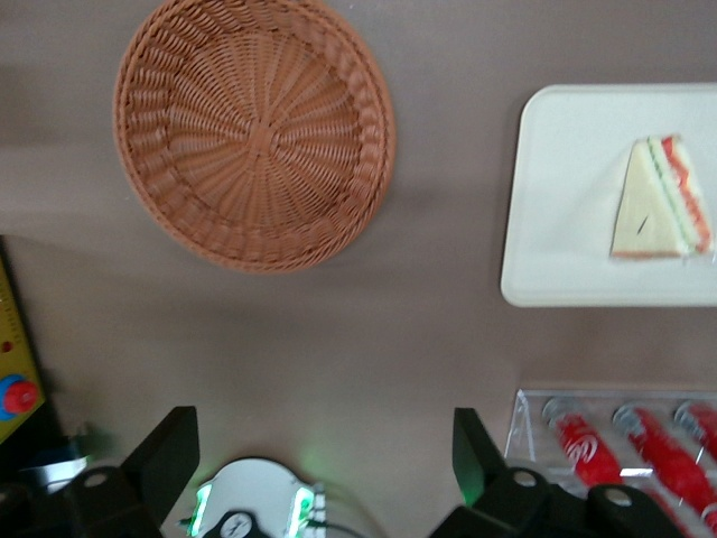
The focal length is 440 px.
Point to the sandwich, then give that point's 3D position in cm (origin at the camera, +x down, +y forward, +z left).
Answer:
(661, 202), at (-8.1, 47.9, -33.3)

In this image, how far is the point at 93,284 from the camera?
0.58m

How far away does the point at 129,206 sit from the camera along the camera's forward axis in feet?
1.75

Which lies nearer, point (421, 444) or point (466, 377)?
point (466, 377)

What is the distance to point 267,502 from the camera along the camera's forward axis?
2.057 ft

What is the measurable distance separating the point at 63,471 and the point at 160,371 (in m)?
0.20

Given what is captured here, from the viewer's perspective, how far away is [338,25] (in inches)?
15.85

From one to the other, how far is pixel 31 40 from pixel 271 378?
48.7 centimetres

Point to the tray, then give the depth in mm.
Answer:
[571, 191], 519 mm

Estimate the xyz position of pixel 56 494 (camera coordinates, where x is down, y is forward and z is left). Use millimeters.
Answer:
(53, 105, 74)

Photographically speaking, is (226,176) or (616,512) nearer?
(616,512)

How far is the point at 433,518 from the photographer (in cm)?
74.1

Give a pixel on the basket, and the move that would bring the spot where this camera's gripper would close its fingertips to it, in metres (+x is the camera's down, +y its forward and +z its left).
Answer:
[255,133], offset (-0.211, 0.323, 0.106)

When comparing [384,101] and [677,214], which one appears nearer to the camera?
[384,101]

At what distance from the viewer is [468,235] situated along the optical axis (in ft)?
1.78

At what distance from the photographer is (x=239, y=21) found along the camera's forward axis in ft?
1.42

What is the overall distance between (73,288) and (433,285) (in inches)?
18.89

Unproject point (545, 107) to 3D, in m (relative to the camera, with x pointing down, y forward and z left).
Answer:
(-0.187, 0.482, -0.205)

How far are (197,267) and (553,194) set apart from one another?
455 mm

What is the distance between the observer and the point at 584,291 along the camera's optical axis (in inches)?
22.47
